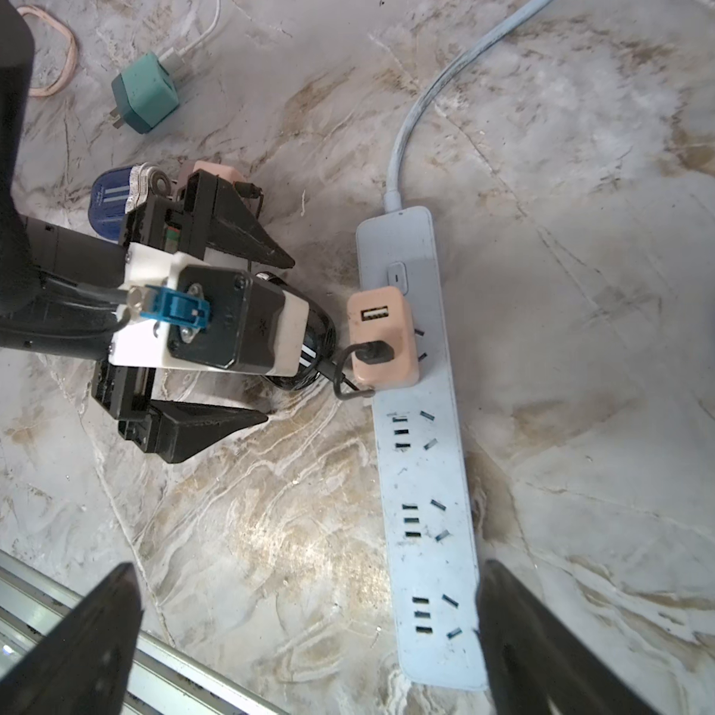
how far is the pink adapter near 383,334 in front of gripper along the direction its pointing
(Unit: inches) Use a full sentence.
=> Counting only the direction the gripper points, the pink adapter near 383,334 is ahead of the jaw tips by 3.9in.
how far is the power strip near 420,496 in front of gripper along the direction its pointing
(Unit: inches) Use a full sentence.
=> Counting only the direction the gripper points, the power strip near 420,496 is ahead of the jaw tips by 3.6in.
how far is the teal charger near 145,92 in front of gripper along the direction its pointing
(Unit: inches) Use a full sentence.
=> Counting only the direction the gripper points, the teal charger near 145,92 is ahead of the jaw tips by 12.5in.
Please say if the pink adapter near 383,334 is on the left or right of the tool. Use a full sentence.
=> Measured against the claw, the pink adapter near 383,334 lies right.
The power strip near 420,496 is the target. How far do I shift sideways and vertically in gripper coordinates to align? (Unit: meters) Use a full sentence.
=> The in-plane displacement from the gripper axis to the power strip near 420,496 amounts to 0.056m right and 0.064m down.
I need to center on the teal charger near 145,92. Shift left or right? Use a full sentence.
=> Horizontally, the teal charger near 145,92 is offset from the gripper to the left.
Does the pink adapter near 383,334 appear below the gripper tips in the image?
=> No.
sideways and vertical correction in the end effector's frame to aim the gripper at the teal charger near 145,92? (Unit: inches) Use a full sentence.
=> To line the gripper up with the teal charger near 145,92 in its own frame, it should move 5.3in left and 4.8in up.
